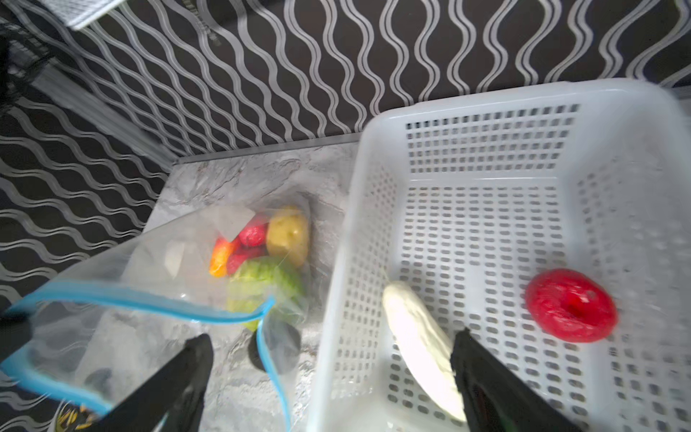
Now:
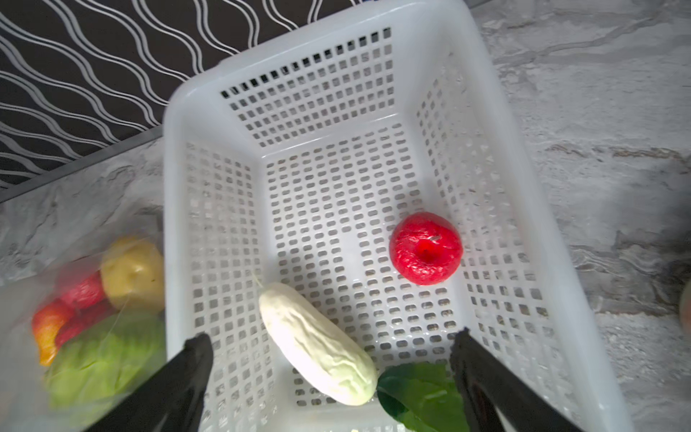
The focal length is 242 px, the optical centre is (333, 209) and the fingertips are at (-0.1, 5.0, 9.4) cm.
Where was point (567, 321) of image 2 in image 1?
out of view
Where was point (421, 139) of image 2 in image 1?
[578, 206]
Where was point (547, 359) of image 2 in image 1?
out of view
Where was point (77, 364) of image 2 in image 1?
[256, 275]
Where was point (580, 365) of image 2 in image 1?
out of view
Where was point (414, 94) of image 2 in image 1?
[581, 165]
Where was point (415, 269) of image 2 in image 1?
[558, 317]
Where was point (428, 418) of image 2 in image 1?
out of view
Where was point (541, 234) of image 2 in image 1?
out of view
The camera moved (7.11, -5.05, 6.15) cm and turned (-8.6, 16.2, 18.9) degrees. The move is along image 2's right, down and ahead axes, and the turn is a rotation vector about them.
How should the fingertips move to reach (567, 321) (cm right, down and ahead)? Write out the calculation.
Same point in image 1: out of view, so can't triangulate
Depth by eye ≈ 13.0 cm
Right of the camera ≈ 12.6 cm
Down from the camera ≈ 5.7 cm
Offset = (right, down, depth) - fingertips = (12.6, 5.7, 13.0) - (-0.1, 5.0, 9.4) = (12.7, 0.7, 3.6) cm
Between the fingers? no
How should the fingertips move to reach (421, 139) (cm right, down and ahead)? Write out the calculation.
Same point in image 1: (578, 206)
Lens distortion: small
Corrected for the turn = (578, 206) rotated by (8.6, -16.2, -18.9) degrees = (458, 117)
Disparity in x = 458 - 421 = 37 px
Pixels from centre = 458 - 333 = 125 px
Depth = (focal length * move right - pixels from centre * move ahead) / disparity = (242 * 7.11 - 125 * 6.15) / 37 = (1720.62 - 768.75) / 37 = 951.87 / 37 = 25.7 cm
Right of the camera ≈ 9.4 cm
Down from the camera ≈ -7.0 cm
Offset = (right, down, depth) - fingertips = (9.4, -7.0, 25.7) - (-0.1, 5.0, 9.4) = (9.5, -12.0, 16.3) cm
Between the fingers? no
